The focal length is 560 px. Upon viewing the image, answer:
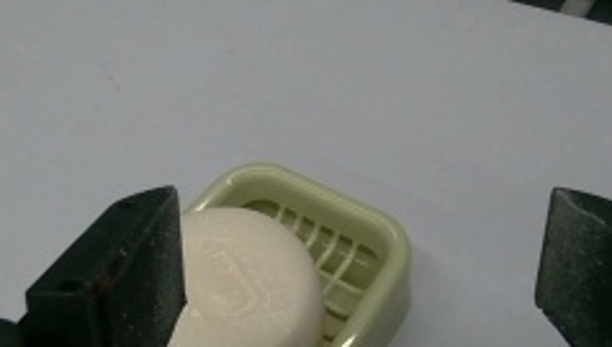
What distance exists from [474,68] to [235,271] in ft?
0.66

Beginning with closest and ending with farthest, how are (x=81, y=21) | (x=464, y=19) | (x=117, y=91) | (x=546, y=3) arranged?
1. (x=117, y=91)
2. (x=464, y=19)
3. (x=81, y=21)
4. (x=546, y=3)

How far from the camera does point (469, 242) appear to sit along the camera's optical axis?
0.763 ft

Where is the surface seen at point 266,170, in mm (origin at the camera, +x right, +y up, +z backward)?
(-16, 1, -225)

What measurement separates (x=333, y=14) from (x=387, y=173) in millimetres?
137

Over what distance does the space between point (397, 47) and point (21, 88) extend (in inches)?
8.61

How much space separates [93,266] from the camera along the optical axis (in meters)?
0.07

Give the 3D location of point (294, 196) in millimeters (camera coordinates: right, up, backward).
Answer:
(-4, -9, -221)

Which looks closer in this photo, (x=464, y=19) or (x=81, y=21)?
(x=464, y=19)

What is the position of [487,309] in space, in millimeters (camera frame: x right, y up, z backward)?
(70, -53, -211)

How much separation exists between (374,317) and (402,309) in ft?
0.10

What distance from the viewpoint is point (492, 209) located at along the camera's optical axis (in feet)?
0.80

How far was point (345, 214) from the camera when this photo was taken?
0.21 metres

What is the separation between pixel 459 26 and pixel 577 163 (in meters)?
0.12

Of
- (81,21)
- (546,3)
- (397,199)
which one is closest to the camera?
(397,199)

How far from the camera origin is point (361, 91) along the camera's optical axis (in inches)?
11.98

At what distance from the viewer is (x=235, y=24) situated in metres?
0.36

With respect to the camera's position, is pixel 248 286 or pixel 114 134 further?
pixel 114 134

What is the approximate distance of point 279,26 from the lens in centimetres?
35.1

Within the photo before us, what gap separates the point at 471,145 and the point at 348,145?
0.06 m

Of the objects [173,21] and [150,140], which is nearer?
[150,140]

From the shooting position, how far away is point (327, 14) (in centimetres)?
35.6

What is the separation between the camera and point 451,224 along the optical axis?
0.24 m
